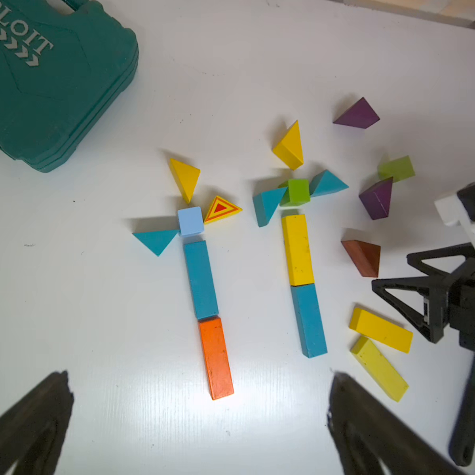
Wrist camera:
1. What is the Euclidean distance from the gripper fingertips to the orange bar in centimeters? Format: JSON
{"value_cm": 25.4}
